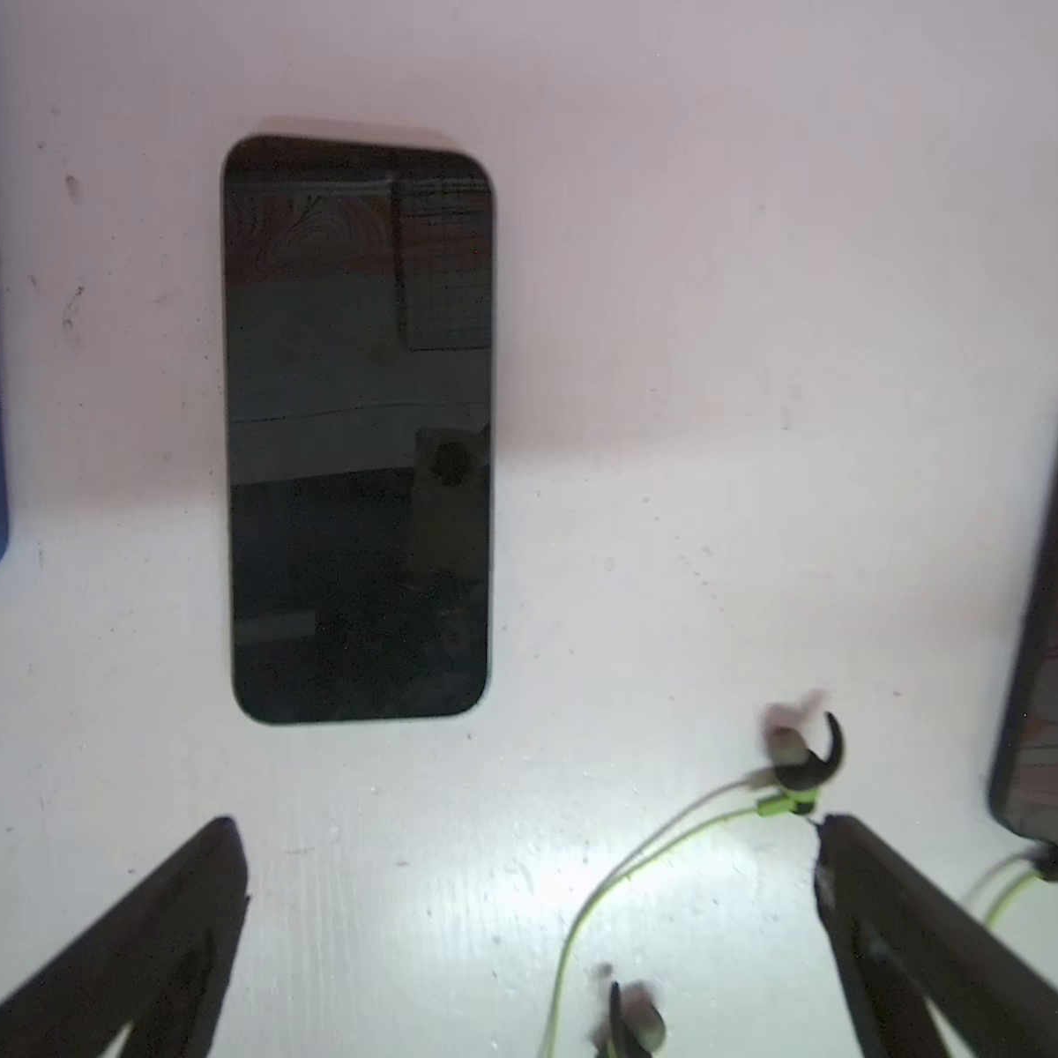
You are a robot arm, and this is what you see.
How wide do my fingers need to spread to hold the glossy black phone located at (359, 229) in cm? Answer in a sentence. -> That'd be about 7.0 centimeters.
